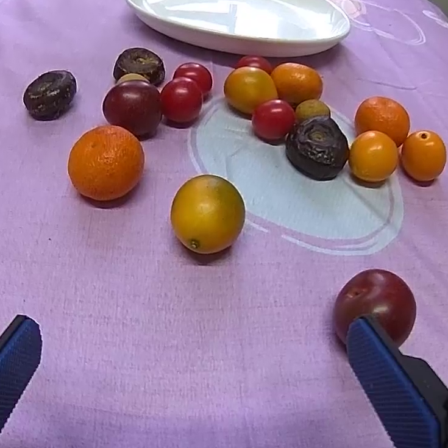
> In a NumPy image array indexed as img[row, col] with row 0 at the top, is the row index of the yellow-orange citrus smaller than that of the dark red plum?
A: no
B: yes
B
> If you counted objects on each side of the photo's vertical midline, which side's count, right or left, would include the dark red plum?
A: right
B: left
A
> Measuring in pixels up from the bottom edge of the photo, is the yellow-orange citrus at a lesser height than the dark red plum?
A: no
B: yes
A
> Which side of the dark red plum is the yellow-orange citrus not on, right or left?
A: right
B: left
A
